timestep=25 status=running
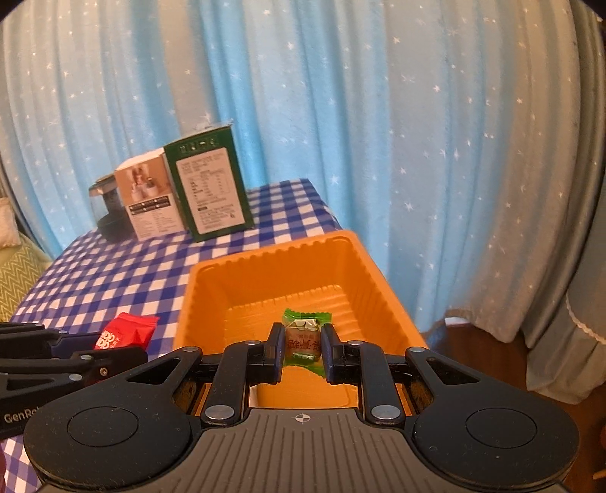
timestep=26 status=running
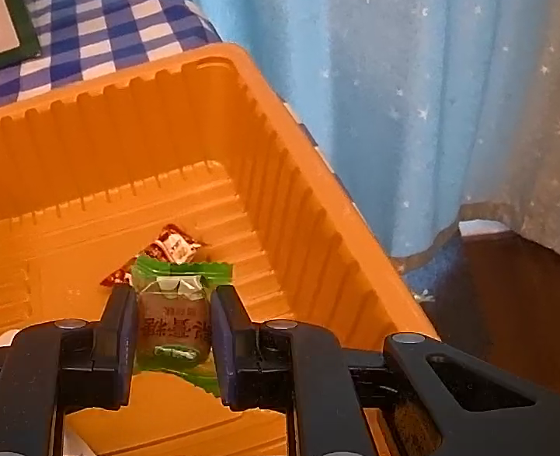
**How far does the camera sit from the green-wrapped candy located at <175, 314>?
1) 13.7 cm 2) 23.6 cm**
1

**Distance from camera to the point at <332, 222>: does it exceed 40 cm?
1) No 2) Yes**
1

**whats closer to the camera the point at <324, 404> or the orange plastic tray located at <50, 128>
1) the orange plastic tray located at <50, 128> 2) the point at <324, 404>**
2

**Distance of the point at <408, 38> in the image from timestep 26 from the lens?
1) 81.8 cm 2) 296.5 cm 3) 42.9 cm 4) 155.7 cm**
1

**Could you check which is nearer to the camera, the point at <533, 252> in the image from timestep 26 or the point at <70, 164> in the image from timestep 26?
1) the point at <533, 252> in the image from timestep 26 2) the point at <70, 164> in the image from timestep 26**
2

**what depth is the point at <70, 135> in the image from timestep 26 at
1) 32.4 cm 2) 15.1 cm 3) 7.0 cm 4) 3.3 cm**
1

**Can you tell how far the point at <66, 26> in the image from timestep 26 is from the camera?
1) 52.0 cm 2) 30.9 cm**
1

